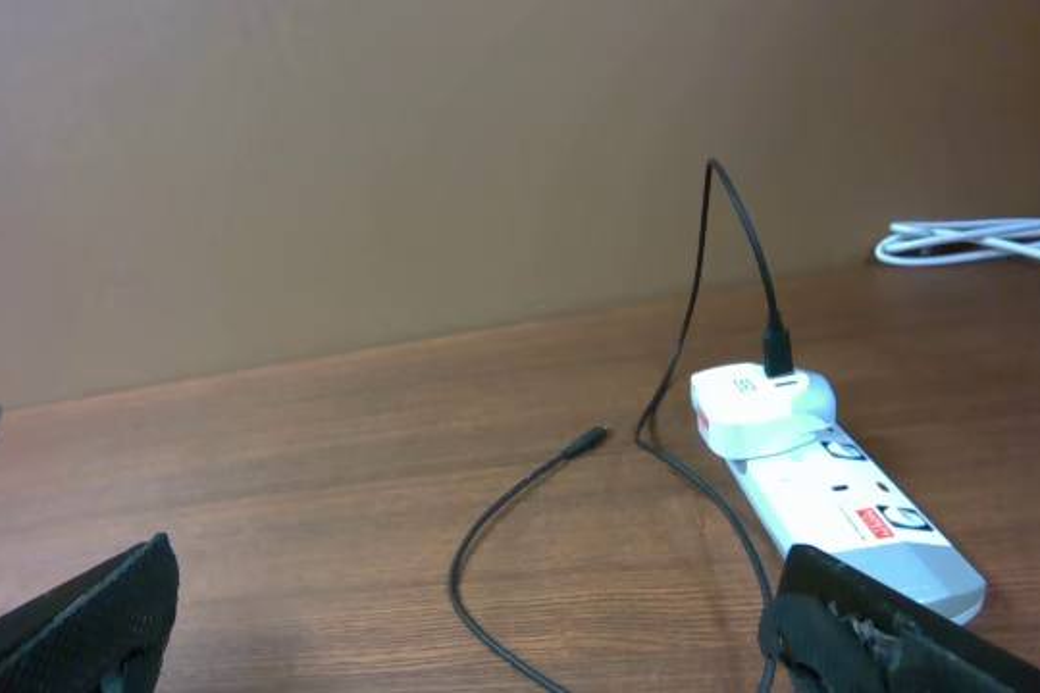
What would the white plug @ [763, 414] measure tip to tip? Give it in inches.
close to 2.8 in
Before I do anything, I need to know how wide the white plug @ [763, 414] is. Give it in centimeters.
It's about 4.8 cm across.
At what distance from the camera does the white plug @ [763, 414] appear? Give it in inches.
I'd estimate 13.0 in.
